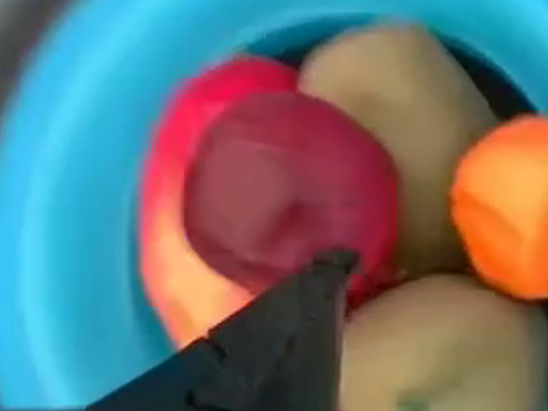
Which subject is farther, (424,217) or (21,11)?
(21,11)

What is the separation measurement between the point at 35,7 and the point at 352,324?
0.369 feet

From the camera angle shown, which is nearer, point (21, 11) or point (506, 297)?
point (506, 297)

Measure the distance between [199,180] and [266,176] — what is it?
0.018 metres

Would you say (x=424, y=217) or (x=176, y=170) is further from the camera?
(x=176, y=170)

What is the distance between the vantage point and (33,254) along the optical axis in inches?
8.06

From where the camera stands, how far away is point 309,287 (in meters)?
0.091

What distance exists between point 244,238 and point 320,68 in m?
0.054

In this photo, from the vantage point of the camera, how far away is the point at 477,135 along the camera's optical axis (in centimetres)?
15.9

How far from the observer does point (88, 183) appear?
0.210m

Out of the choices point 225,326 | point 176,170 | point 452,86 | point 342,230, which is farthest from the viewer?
point 176,170

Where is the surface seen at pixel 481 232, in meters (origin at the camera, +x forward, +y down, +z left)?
(0.141, 0.006, -0.046)

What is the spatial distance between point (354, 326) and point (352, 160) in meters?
0.039

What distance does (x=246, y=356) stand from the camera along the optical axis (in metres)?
0.073

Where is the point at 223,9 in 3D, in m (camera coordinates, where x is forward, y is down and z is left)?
(0.185, -0.054, 0.013)

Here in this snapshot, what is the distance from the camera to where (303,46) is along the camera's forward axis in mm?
193

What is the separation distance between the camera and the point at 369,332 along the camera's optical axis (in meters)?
0.144

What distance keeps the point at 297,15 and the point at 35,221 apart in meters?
0.095

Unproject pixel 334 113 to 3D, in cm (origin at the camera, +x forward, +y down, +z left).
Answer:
(13.8, -1.9, -1.3)

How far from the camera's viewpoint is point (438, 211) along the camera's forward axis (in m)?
0.153

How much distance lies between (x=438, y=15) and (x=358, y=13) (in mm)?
24

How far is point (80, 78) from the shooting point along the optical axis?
0.639ft

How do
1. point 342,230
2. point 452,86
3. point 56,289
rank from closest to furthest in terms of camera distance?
point 342,230
point 452,86
point 56,289
